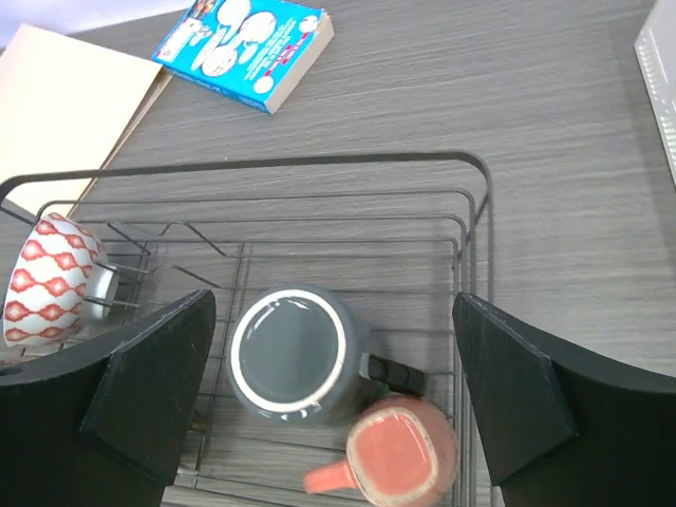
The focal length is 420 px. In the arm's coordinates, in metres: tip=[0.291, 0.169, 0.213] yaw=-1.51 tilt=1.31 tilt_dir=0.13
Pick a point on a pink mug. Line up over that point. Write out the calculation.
Pink mug: at (399, 462)
Spot straight below the gripper: (382, 355)
Gap right in the image ≈ 0.009 m
Gap up in the image ≈ -0.055 m
Image right, in the arm's axes = (cos(yaw), sin(yaw)) = (cos(-1.51), sin(-1.51)) = (0.061, -0.998)
Image up, in the arm's axes = (-sin(yaw), cos(yaw)) = (0.998, 0.061)
Move = gap right · image right + gap up · image up = 0.009 · (0.061, -0.998) + (-0.055) · (0.998, 0.061) = (-0.054, -0.012) m
New position = tip + move = (0.291, 0.169) + (-0.054, -0.012) = (0.237, 0.157) m
Length of the move = √((-0.054)² + (-0.012)²) = 0.055 m
Lined up already (within 0.02 m)? 0.055 ≥ 0.02, so no
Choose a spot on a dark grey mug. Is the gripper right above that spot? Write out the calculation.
Dark grey mug: at (303, 363)
Spot straight below the gripper: (382, 355)
Gap right in the image ≈ -0.043 m
Gap up in the image ≈ -0.005 m
Image right, in the arm's axes = (cos(yaw), sin(yaw)) = (cos(-1.51), sin(-1.51)) = (0.061, -0.998)
Image up, in the arm's axes = (-sin(yaw), cos(yaw)) = (0.998, 0.061)
Move = gap right · image right + gap up · image up = -0.043 · (0.061, -0.998) + (-0.005) · (0.998, 0.061) = (-0.008, 0.043) m
New position = tip + move = (0.291, 0.169) + (-0.008, 0.043) = (0.283, 0.212) m
Length of the move = √((-0.008)² + 0.043²) = 0.044 m
Lined up (within 0.02 m)? 0.044 ≥ 0.02, so no
